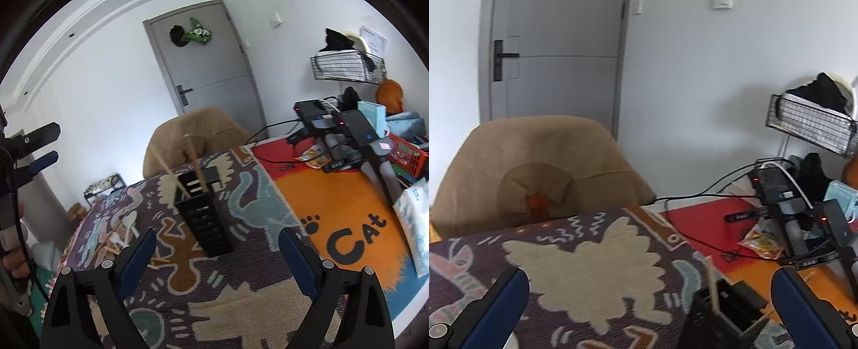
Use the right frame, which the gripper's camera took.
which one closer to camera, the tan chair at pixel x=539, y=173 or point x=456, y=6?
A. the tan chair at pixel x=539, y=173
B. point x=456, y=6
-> A. the tan chair at pixel x=539, y=173
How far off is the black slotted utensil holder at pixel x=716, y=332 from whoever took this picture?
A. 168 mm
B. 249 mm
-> B. 249 mm
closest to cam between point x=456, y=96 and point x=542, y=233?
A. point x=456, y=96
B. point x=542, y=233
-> B. point x=542, y=233
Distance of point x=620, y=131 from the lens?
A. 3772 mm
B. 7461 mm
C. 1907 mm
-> C. 1907 mm
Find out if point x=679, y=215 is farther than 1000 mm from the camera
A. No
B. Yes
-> A. No
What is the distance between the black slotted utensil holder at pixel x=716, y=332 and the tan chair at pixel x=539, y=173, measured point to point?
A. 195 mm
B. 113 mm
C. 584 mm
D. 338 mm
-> C. 584 mm
